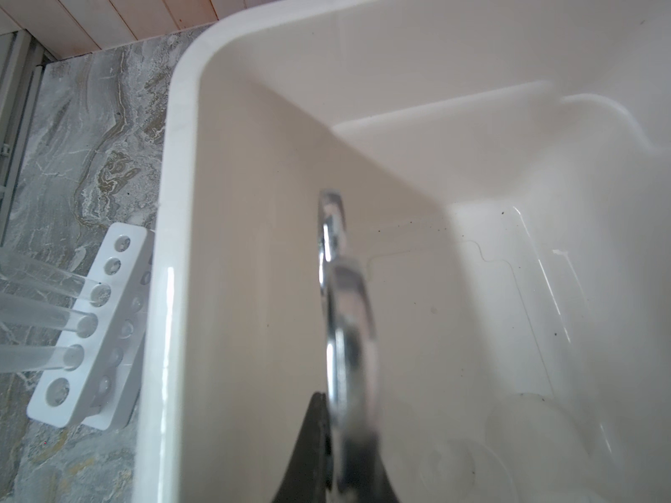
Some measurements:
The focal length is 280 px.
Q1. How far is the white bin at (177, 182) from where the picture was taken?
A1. 9.8 cm

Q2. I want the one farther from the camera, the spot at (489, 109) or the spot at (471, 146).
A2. The spot at (471, 146)

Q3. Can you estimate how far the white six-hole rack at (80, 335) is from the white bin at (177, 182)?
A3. 19.2 cm

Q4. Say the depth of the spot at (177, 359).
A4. 8.3 cm

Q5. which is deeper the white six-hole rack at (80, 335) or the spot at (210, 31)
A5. The white six-hole rack at (80, 335)

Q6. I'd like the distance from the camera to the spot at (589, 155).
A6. 16.1 cm

